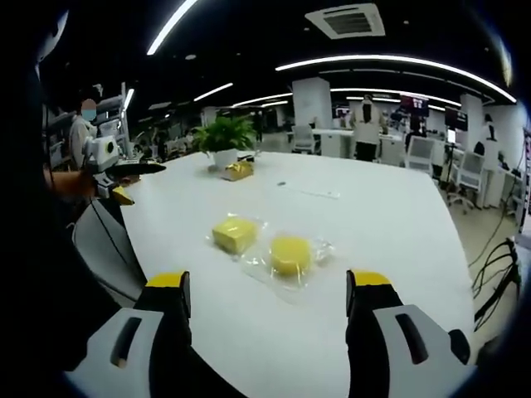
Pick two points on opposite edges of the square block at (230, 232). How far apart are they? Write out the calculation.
Actual size ≈ 10.6 cm
Edges: (213, 227), (254, 241)
Apparent size = sqrt((254 - 213)^2 + (241 - 227)^2) = 43 px
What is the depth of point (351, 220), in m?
0.446
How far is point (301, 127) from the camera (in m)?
3.498
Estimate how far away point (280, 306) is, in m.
0.247
